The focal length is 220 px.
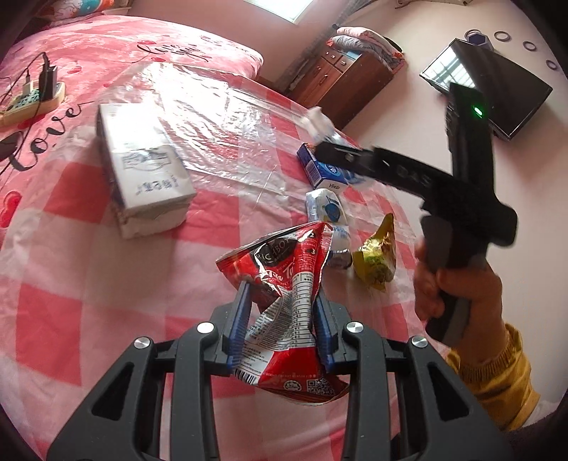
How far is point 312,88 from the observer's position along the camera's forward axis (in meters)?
1.543

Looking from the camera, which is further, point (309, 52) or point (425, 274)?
point (309, 52)

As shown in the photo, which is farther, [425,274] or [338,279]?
[338,279]

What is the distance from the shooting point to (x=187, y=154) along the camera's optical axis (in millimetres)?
192

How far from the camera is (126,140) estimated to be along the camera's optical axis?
120 mm

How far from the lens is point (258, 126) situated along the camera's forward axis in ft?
0.968

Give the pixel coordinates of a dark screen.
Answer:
[497,89]

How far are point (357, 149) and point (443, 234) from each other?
0.314 ft

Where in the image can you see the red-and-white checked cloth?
(71,284)

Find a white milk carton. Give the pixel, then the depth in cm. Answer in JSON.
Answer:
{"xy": [142, 170], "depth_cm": 11.8}

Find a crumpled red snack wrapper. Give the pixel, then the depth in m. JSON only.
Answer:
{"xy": [284, 280], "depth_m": 0.111}

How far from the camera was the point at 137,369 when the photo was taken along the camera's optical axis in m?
0.050

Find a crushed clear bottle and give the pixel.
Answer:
(320, 125)

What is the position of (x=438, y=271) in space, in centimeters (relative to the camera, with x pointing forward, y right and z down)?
(14.0, 12.8, 3.2)

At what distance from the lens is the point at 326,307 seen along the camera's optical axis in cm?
9.3

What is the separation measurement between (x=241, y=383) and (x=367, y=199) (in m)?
0.342

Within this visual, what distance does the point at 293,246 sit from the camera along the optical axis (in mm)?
118

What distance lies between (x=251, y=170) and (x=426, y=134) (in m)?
1.097

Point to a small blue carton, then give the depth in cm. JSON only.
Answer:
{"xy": [321, 170], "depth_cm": 26.7}

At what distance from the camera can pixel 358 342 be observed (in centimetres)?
7.1

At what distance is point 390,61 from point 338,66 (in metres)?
0.408

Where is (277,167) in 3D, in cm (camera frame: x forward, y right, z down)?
(25.9, -0.4, -7.9)
